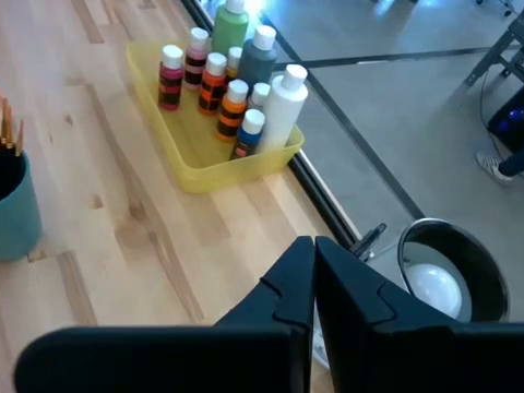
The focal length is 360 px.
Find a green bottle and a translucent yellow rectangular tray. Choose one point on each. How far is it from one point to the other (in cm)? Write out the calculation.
Green bottle: at (227, 23), depth ~ 51.9 cm
Translucent yellow rectangular tray: at (198, 153), depth ~ 53.0 cm
Difference across the image ~ 19.4 cm
Depth difference = 53.0 - 51.9 = 1.1 cm
Straight-line distance = sqrt(difference across the image**2 + depth difference**2) = sqrt(19.4**2 + 1.1**2) = 19.4 cm
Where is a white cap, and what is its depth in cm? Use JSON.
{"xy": [263, 38], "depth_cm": 47.2}
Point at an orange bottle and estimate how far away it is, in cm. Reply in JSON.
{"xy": [213, 88], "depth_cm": 53.7}
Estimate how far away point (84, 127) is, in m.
0.494
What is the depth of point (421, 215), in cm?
182.5
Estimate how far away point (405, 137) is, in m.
2.168
